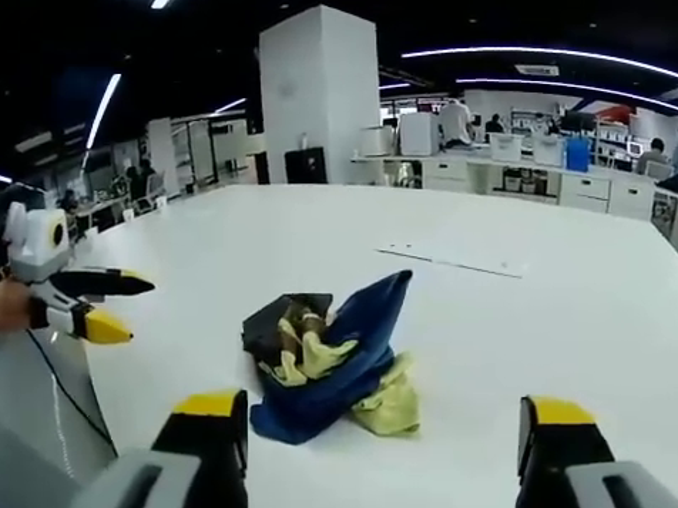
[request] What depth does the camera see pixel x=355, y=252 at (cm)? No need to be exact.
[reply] 62 cm from the camera.
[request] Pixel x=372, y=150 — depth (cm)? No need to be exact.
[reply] 266 cm from the camera.
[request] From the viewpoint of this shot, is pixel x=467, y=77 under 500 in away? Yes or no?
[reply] Yes.
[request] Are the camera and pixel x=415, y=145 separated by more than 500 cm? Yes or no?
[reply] No.
